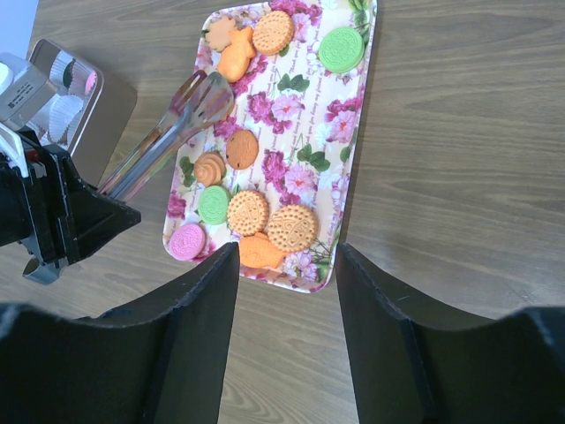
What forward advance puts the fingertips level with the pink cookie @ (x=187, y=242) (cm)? Approx. 13.9 centimeters.
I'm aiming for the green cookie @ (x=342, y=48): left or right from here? Right.
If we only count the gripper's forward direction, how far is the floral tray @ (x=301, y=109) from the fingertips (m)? 0.224 meters along the approach axis.
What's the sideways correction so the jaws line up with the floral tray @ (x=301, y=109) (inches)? About 0.6 inches to the right.
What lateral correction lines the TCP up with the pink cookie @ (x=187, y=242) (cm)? Should be 11.0 centimeters to the left.
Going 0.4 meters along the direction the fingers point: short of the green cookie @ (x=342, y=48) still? no
